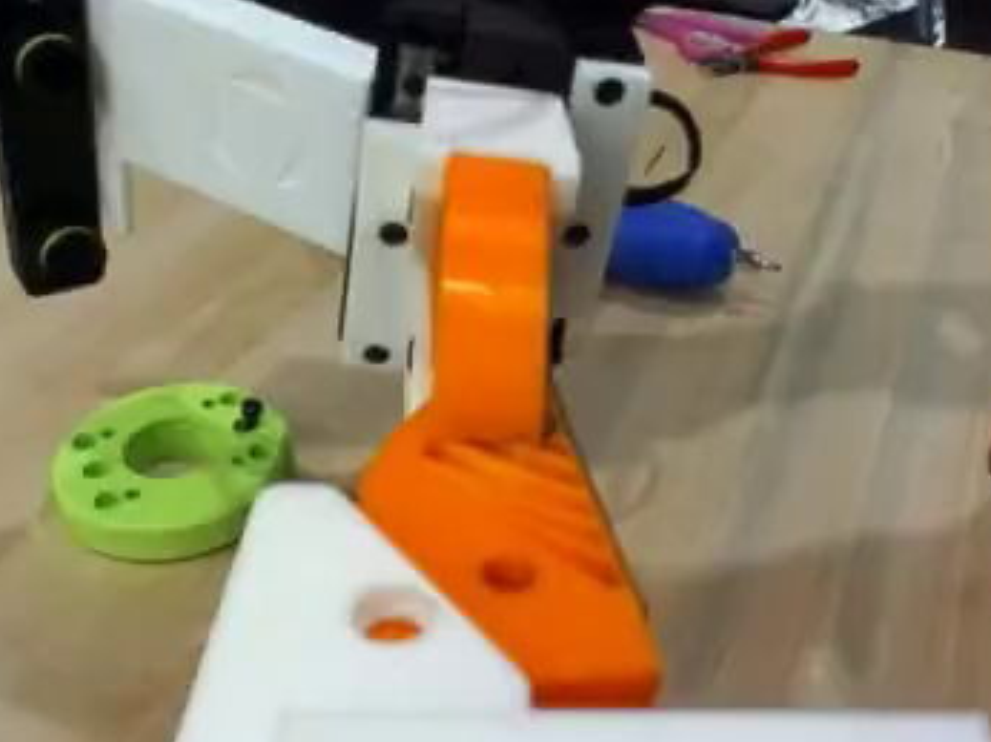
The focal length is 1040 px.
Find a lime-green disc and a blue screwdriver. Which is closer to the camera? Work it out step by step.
Lime-green disc: at (176, 454), depth ≈ 42.4 cm
Blue screwdriver: at (680, 253), depth ≈ 52.0 cm
Comparison: 42.4 < 52.0
Closer: lime-green disc
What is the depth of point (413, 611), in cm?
14.8
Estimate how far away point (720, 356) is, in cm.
50.3
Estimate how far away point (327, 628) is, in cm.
13.3
